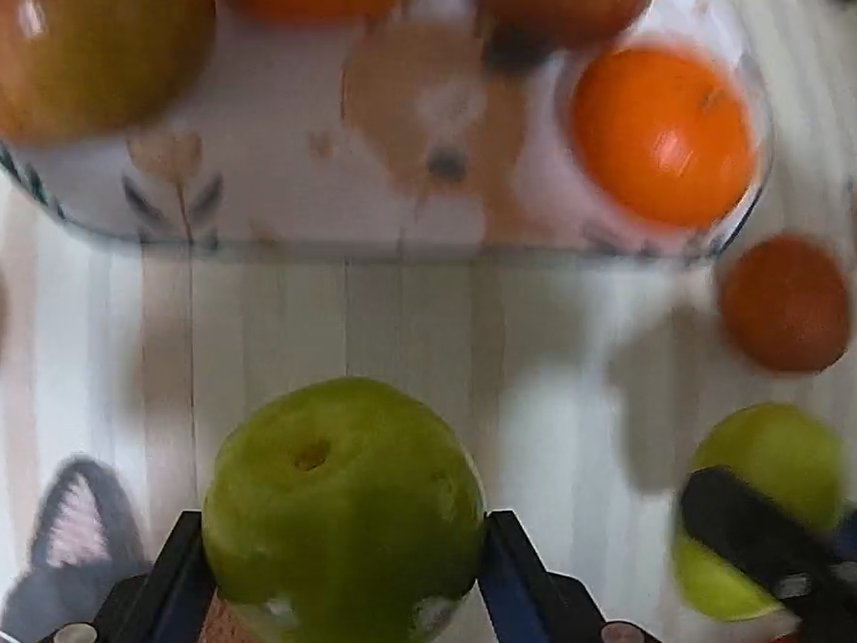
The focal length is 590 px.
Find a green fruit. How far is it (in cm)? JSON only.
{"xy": [342, 511], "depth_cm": 9.3}
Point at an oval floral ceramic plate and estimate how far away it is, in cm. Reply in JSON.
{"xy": [368, 138], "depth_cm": 18.0}
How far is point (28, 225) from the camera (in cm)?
16.6
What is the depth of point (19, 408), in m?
0.166
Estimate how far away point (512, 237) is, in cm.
18.9
